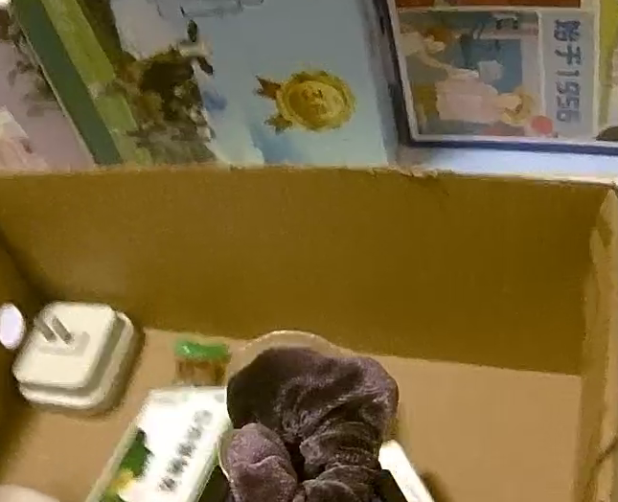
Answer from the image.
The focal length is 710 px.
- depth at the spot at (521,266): 28.9 cm
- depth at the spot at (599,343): 23.2 cm
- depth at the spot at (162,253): 35.8 cm
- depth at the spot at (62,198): 34.5 cm
